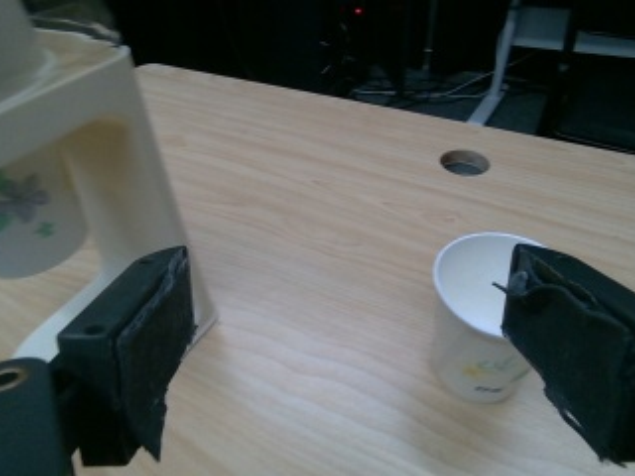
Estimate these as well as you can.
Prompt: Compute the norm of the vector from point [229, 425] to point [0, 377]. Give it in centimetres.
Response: 21.4 centimetres.

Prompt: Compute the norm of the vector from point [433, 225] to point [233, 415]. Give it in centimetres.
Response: 22.6 centimetres.

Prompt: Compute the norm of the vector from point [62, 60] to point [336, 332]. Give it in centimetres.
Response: 22.0 centimetres.

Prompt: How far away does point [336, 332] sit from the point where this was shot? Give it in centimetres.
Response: 29.9 centimetres.

